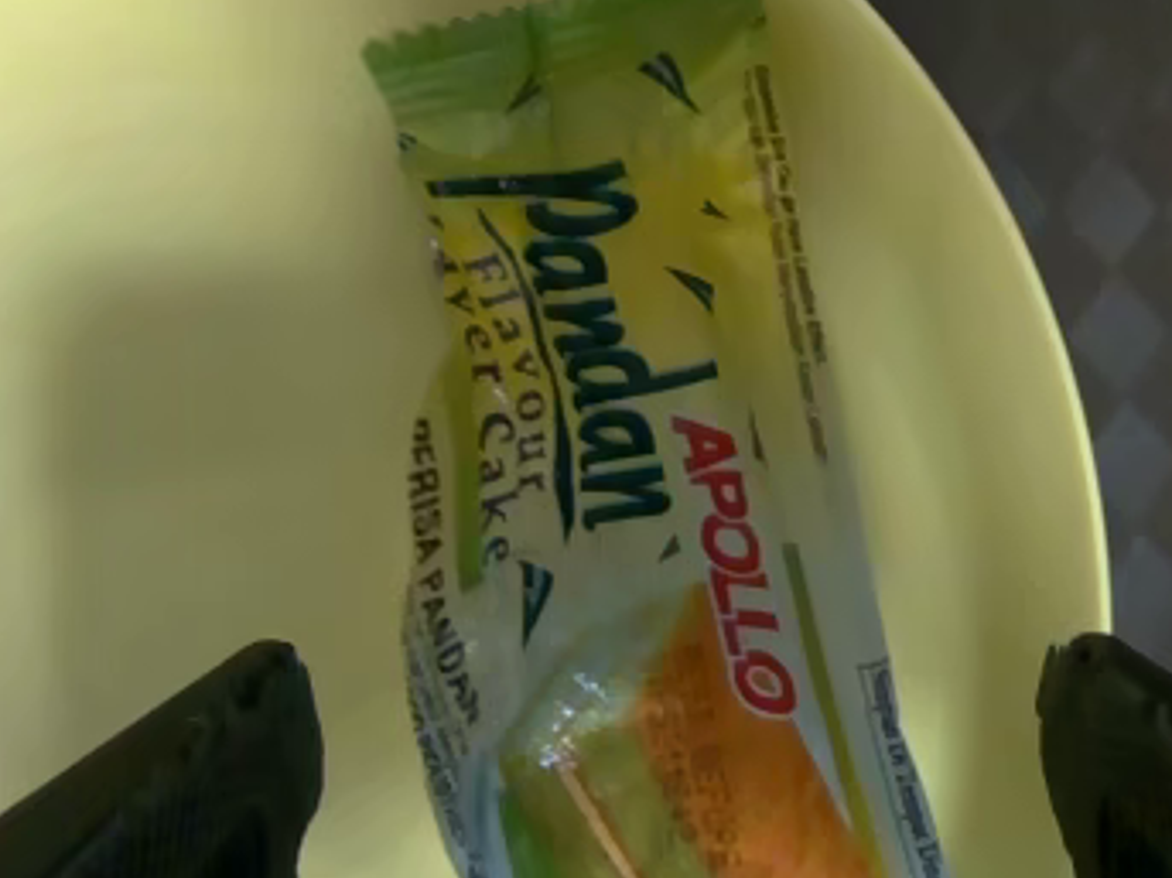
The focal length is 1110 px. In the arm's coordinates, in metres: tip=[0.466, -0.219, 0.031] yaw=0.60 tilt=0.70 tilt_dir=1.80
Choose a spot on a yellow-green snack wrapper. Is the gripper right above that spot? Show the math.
Yellow-green snack wrapper: at (668, 760)
Going straight down, the gripper lands at: (605, 668)
Gap right in the picture ≈ 0.007 m
Gap up in the picture ≈ -0.010 m
Picture right, in the arm's axes = (cos(yaw), sin(yaw)) = (cos(0.60), sin(0.60)) = (0.825, 0.565)
Picture up, in the arm's axes = (-sin(yaw), cos(yaw)) = (-0.565, 0.825)
Move = gap right × picture right + gap up × picture up = 0.007 × (0.825, 0.565) + (-0.010) × (-0.565, 0.825) = (0.011, -0.004) m
New position = tip + move = (0.466, -0.219) + (0.011, -0.004) = (0.477, -0.223) m
Distance to move = √(0.011² + (-0.004)²) = 0.012 m
Lined up (within 0.02 m)? 0.012 < 0.02, so yes
